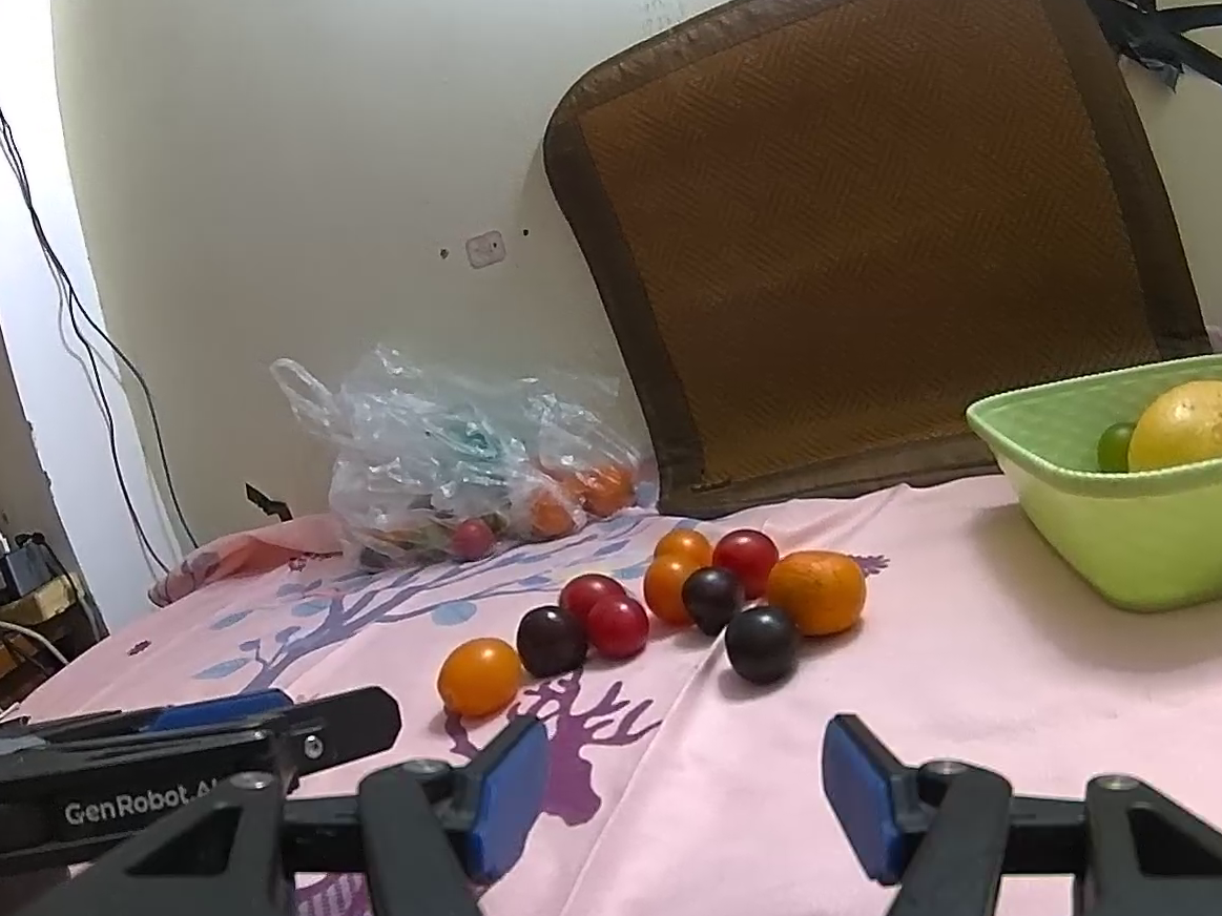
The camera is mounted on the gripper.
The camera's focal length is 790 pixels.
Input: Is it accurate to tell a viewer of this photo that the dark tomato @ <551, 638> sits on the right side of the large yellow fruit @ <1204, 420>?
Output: no
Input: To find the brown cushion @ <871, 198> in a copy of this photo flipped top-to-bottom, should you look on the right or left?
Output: right
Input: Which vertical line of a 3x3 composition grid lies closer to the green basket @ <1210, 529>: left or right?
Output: right
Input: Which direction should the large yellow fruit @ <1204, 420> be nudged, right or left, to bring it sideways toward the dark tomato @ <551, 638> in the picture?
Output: left
